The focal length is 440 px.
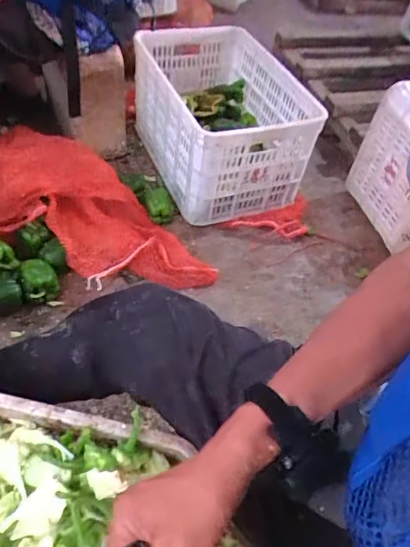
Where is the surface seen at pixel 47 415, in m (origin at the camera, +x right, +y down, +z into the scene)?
(-0.194, 0.175, 0.537)

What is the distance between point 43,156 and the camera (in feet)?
3.56

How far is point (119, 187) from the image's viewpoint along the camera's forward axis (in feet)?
3.63

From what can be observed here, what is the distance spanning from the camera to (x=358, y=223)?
1.22 meters

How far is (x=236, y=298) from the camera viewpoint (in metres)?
1.03

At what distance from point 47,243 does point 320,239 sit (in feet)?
2.29

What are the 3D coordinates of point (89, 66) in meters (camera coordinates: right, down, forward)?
(-0.274, -0.491, 1.033)

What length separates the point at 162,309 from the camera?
57.2 cm

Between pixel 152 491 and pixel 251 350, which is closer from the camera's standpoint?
pixel 152 491

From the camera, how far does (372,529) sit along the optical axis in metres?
0.33

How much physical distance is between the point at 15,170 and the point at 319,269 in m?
0.78

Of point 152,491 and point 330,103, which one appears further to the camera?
point 330,103

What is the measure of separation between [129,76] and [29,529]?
3.717 feet

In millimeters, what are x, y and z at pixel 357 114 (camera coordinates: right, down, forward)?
(486, -507, 1388)

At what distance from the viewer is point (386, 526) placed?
12.72 inches

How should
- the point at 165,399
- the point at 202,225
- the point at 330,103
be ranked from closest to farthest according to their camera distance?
the point at 165,399 < the point at 202,225 < the point at 330,103

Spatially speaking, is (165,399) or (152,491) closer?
(152,491)

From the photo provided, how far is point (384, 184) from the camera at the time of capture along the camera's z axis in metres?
1.13

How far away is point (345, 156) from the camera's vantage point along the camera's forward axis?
138.4 cm

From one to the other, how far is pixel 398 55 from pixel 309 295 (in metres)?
1.07

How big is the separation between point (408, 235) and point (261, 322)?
456 mm

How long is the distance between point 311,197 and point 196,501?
1.10 m

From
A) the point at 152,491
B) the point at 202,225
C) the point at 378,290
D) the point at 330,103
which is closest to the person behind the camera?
the point at 152,491
